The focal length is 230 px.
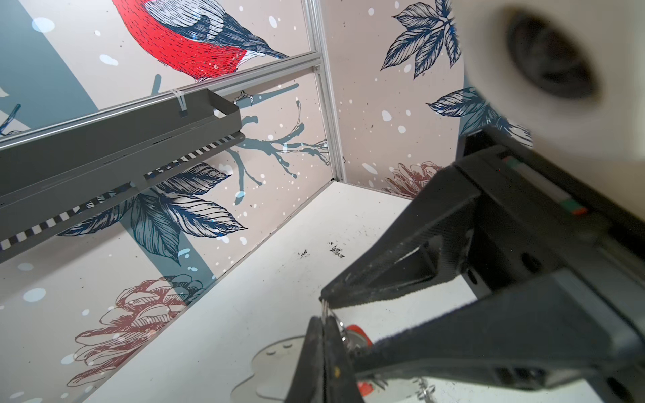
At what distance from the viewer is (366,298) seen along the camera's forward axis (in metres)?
0.113

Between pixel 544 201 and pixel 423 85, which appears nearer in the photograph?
pixel 544 201

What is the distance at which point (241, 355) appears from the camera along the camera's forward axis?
44.3 centimetres

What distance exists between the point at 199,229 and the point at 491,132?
0.634m

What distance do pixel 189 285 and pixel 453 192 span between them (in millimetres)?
672

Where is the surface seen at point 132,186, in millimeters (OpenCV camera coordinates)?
(-294, -14, 353)

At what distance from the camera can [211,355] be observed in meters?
0.455

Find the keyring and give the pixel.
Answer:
[343,331]

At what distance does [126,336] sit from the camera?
0.504 metres

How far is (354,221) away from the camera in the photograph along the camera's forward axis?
69.6 cm

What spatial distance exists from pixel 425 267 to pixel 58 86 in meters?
0.582

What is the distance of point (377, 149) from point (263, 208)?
1.394 feet

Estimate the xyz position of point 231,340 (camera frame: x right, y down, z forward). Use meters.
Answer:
(-0.187, 0.280, 0.472)

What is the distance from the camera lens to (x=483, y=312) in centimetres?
7.0

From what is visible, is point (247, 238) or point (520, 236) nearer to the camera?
point (520, 236)

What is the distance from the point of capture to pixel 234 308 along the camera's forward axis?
0.532 metres

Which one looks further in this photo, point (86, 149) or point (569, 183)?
point (86, 149)

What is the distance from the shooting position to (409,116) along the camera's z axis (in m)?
0.652
